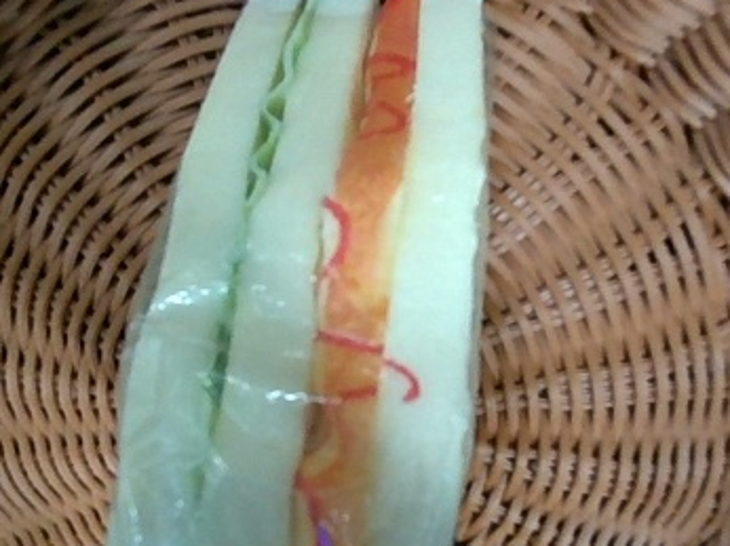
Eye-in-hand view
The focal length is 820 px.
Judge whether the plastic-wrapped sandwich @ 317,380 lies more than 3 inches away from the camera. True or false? True.
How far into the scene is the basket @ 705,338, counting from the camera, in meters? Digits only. 0.187
